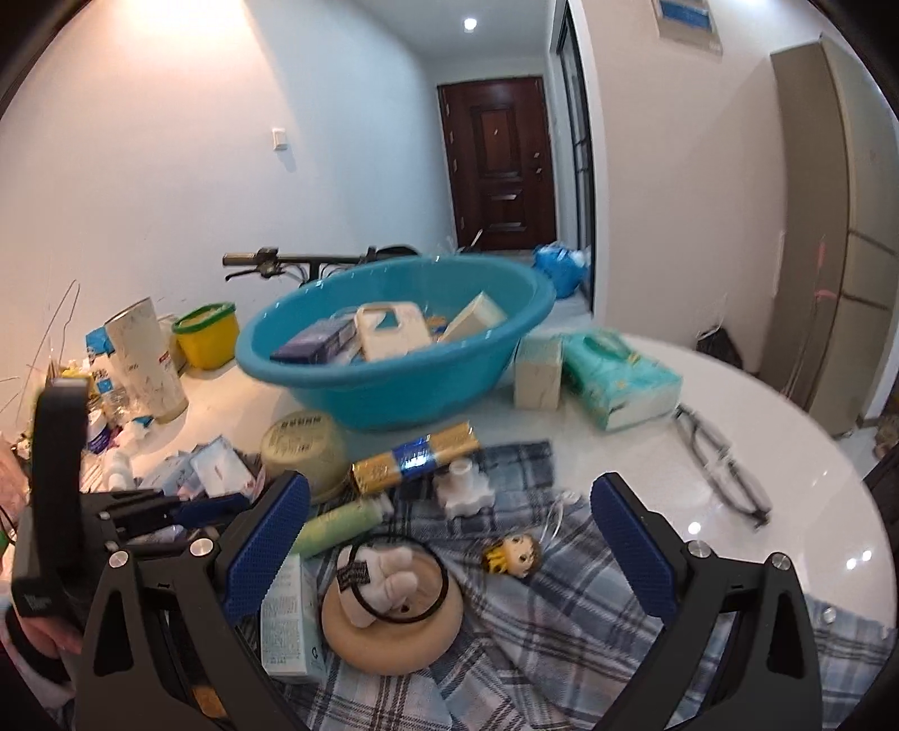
- Someone told to hand over the right one of the plush toy and the tissue pack, as seen in this photo, gives the plush toy. Was that wrong?
- Yes
- One statement says the tissue pack is right of the image centre; another says it is left. Which should be accepted, the first or the second?
- The first
- With fake shallow focus locked on the nearest part of the scene, which of the plush toy or the tissue pack would look crisper?
- The plush toy
- Compared with the plush toy, does the tissue pack have more room between it and the photo's top edge?
- No
- Adding atmospheric haze in post, where far objects fade toward gray, which of the tissue pack or the plush toy would keep more of its original color?
- The plush toy
